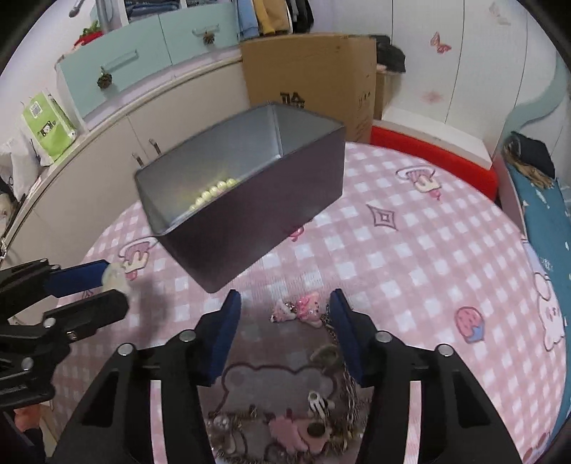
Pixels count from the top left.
more remote of pixel <279, 267> and pixel <241, 80> - Pixel <241, 80>.
more remote of pixel <436, 174> and pixel <350, 292> - Pixel <436, 174>.
more remote of pixel <460, 224> and pixel <189, 270> - Pixel <460, 224>.
depth reading for pixel <287, 249> - 16 cm.
Distance (pixel <279, 267>, pixel <241, 80>) - 88 cm.
pixel <460, 224> distance from pixel <436, 174> - 7 cm.
